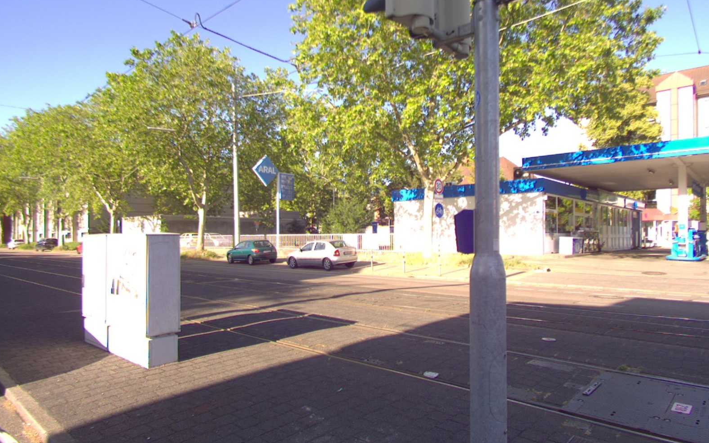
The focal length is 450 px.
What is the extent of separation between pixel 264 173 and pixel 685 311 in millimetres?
26350

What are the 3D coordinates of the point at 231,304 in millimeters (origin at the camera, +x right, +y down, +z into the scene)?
(-2559, 1676, 9357)

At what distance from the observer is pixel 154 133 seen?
30277 millimetres

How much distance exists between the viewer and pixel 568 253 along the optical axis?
23133mm

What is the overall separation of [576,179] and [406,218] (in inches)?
414

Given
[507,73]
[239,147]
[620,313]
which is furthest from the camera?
[239,147]

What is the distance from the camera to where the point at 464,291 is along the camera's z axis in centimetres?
1171

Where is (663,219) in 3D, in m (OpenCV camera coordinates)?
(32.94, -0.17, 46.75)

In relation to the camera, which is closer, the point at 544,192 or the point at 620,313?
the point at 620,313

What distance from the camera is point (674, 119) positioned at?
48583 millimetres

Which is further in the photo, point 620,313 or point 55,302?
point 55,302

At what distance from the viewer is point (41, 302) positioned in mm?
10197

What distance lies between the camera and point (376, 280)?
15.4 metres

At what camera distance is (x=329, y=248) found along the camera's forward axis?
2129 centimetres

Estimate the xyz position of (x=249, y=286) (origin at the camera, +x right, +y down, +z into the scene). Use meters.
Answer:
(-2.94, 1.76, 12.64)

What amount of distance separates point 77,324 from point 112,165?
35.0 metres

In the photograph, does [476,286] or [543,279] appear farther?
[543,279]

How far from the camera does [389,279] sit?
16.1 metres

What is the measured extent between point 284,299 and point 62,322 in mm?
4019

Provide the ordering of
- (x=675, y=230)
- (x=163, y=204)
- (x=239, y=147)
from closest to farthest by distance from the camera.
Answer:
(x=239, y=147), (x=675, y=230), (x=163, y=204)

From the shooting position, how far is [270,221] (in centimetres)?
5194

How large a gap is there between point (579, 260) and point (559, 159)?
16.1 ft

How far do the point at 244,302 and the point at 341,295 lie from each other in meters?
2.22
